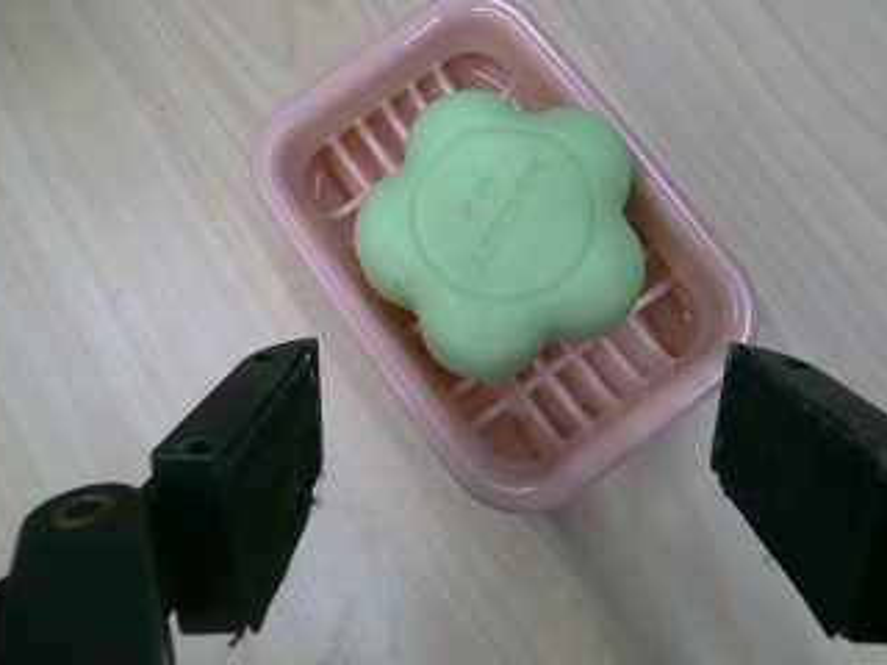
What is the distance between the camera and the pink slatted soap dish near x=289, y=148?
Measured from the camera, the pink slatted soap dish near x=289, y=148 is 15.6 centimetres away.
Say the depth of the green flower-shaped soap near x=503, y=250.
Seen from the camera, the green flower-shaped soap near x=503, y=250 lies at a depth of 12.6 centimetres.
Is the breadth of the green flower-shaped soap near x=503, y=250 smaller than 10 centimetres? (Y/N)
Y
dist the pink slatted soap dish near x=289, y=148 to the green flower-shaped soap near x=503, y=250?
The pink slatted soap dish near x=289, y=148 and the green flower-shaped soap near x=503, y=250 are 6.8 centimetres apart.
